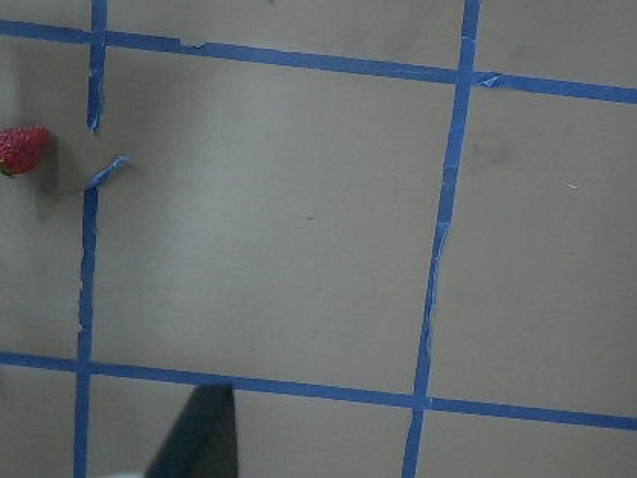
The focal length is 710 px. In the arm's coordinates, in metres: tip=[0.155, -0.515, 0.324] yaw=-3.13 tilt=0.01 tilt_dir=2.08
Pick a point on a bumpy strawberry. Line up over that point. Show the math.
Bumpy strawberry: at (16, 151)
Where the gripper would land: (413, 169)
Offset right in the image ≈ -0.257 m
Offset up in the image ≈ 0.021 m
Image right, in the arm's axes = (cos(yaw), sin(yaw)) = (cos(-3.13), sin(-3.13)) = (-1.000, -0.012)
Image up, in the arm's axes = (-sin(yaw), cos(yaw)) = (0.012, -1.000)
Move = offset right × image right + offset up × image up = -0.257 × (-1.000, -0.012) + 0.021 × (0.012, -1.000) = (0.257, -0.018) m
Goal = tip + move = (0.155, -0.515) + (0.257, -0.018) = (0.412, -0.533) m
Distance to move = √(0.257² + (-0.018)²) = 0.258 m
Lined up before moving (within 0.02 m)? 0.258 ≥ 0.02, so no
